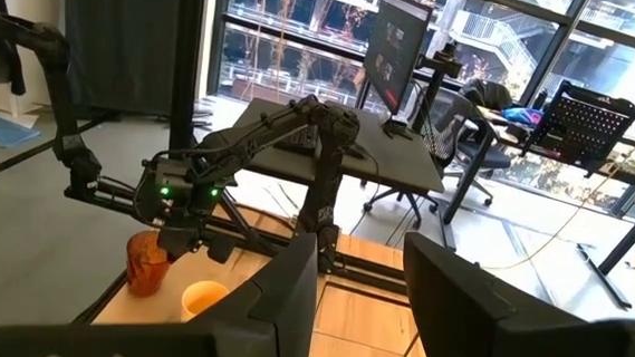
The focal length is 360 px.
> Give me the depth of point 473,260. Write numbers in words.
nine feet
> Give me the depth of point 359,249. Write numbers in words.
three feet
> Give me the depth of point 346,224. Write numbers in words.
nine feet
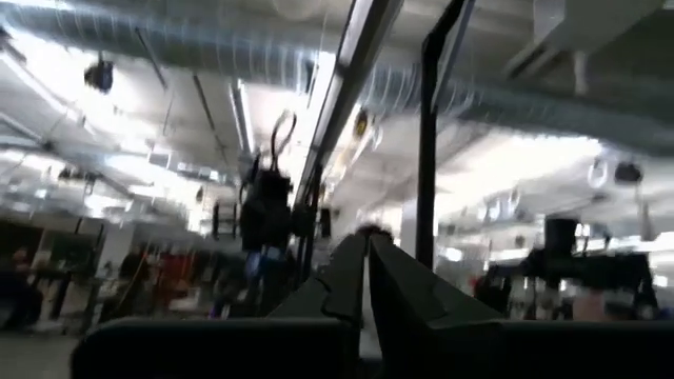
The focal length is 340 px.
> Give me the depth of point 269,19. Write numbers in words.
eight feet
> Give me the depth of point 648,37. Write numbers in words.
seven feet
> Give me the depth of point 486,51. Write numbers in words.
eight feet
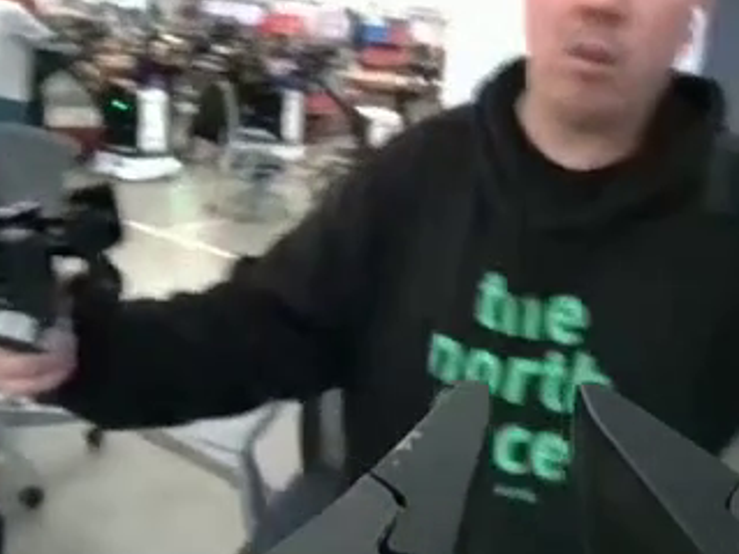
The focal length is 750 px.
> Give me the depth of point 165,476. Write numbers in words.
eight feet
> Give me the depth of point 66,543. Write numbers in words.
seven feet
> Give me the depth of point 193,453. Write numbers in words.
eight feet
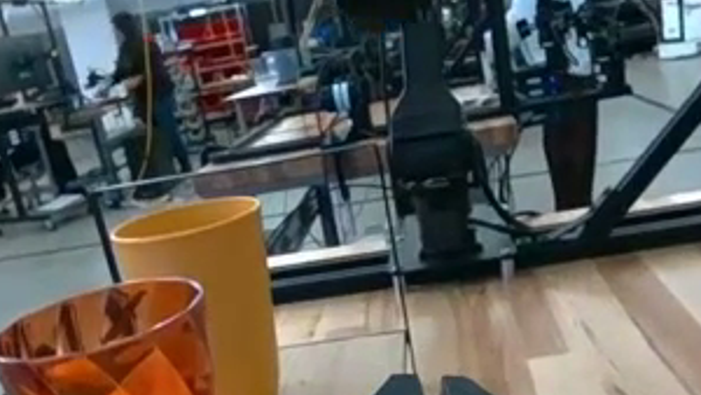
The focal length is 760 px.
> Give me the depth of point 38,1. Write numbers in words.
fifteen feet
